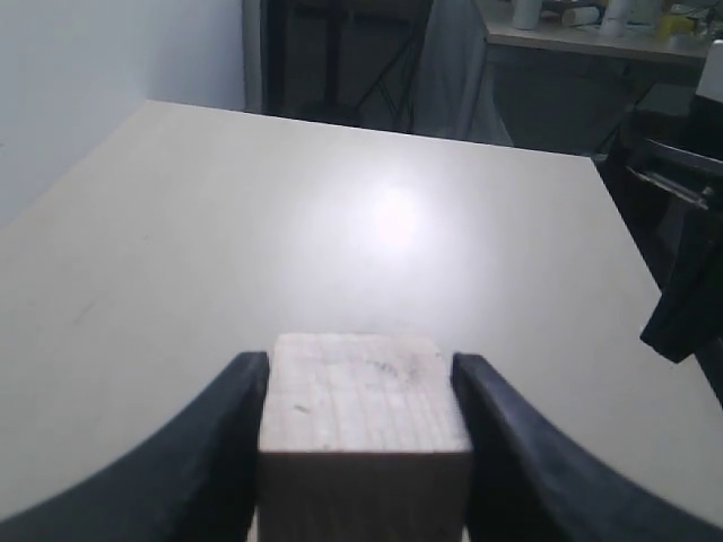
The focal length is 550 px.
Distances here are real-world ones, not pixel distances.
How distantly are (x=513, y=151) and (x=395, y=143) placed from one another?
18.2cm

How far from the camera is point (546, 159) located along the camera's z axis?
84.3 centimetres

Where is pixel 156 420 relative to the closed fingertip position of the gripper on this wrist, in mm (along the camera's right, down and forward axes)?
(-153, 98, 297)

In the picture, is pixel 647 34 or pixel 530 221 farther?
pixel 647 34

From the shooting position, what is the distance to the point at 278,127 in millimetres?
857

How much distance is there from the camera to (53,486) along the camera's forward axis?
370mm

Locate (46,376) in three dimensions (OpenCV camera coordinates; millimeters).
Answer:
(-246, 103, 443)

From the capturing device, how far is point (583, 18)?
1.560 meters

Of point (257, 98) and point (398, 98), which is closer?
point (257, 98)

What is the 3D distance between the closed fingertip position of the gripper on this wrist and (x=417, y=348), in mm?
15

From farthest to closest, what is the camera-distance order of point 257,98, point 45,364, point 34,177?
1. point 257,98
2. point 34,177
3. point 45,364

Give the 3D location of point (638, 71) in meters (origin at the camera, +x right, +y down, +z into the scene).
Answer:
(0.756, -0.471, 1.519)

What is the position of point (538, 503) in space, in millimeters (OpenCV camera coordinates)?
(23, 33, 71)

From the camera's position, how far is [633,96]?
6.728ft

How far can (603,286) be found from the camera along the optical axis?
599 mm

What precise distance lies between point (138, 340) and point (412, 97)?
2.271m

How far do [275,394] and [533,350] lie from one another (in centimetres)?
45.0

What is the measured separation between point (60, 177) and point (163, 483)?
2.301 feet

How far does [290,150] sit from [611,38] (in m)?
1.127

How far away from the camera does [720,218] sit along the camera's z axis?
0.272 meters

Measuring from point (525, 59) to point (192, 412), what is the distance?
167.0 centimetres

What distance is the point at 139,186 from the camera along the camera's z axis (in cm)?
68.1

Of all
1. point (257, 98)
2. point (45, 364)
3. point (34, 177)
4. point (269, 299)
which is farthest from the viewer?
point (257, 98)

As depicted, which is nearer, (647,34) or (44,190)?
(44,190)

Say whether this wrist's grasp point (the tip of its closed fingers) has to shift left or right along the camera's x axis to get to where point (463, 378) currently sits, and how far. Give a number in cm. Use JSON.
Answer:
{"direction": "right", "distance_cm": 1.8}

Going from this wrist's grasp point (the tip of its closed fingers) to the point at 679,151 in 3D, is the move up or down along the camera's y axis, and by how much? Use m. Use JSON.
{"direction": "up", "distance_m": 0.083}

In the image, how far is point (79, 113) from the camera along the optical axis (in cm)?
70.0
